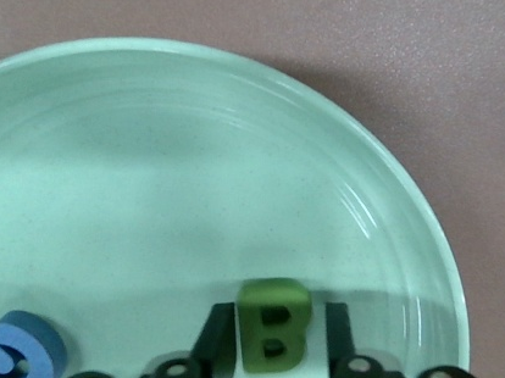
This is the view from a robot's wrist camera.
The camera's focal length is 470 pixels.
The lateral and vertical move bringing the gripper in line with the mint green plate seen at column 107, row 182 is 5.6 centimeters left and 5.2 centimeters up.
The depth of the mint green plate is 15.5 centimeters.
